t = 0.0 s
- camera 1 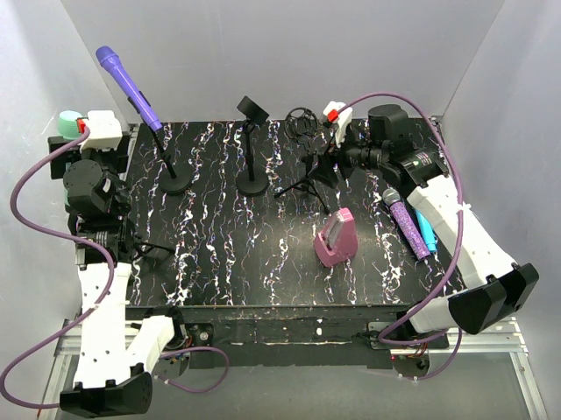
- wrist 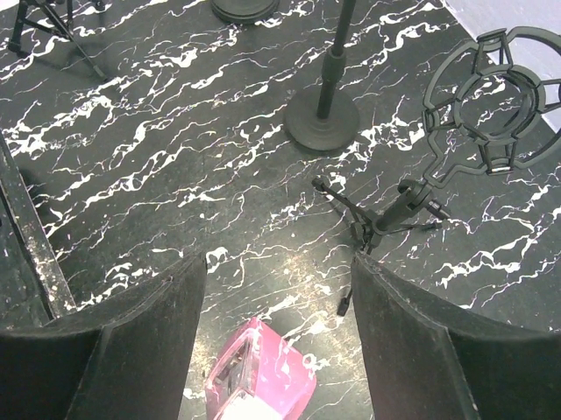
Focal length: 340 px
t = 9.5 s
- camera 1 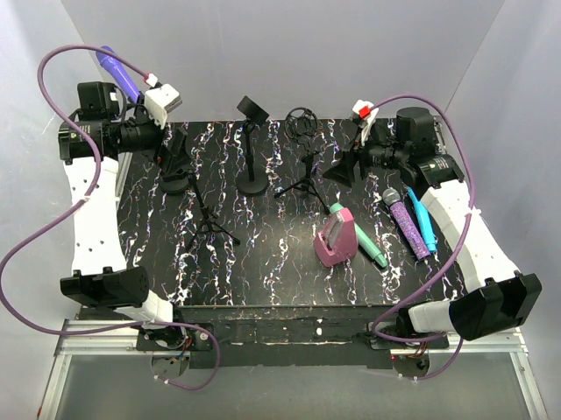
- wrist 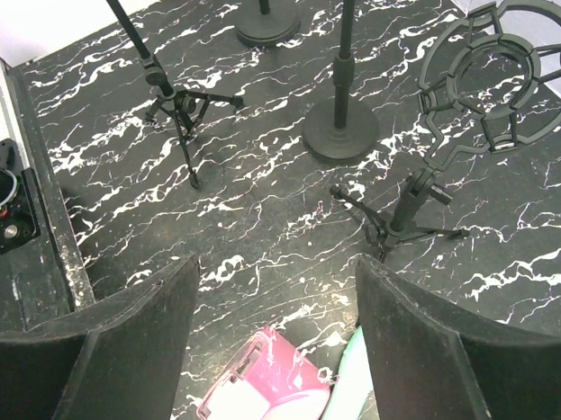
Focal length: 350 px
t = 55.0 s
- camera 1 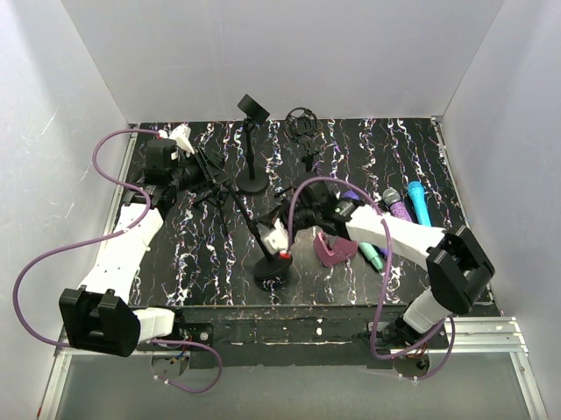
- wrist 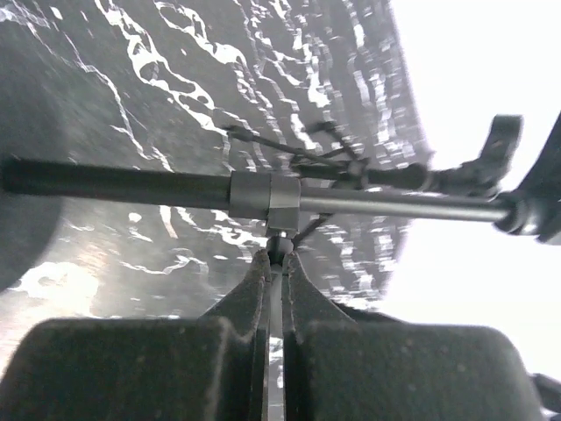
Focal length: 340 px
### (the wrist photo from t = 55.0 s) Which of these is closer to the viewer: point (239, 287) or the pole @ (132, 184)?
point (239, 287)

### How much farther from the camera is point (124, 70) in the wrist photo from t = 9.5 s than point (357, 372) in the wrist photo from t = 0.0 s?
7.8 in

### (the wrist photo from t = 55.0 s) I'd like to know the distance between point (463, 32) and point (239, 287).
24.7 in

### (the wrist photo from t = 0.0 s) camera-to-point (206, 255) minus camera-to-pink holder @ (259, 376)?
7.4 in

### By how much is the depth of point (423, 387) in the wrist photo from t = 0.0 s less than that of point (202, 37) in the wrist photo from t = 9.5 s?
21.7 in

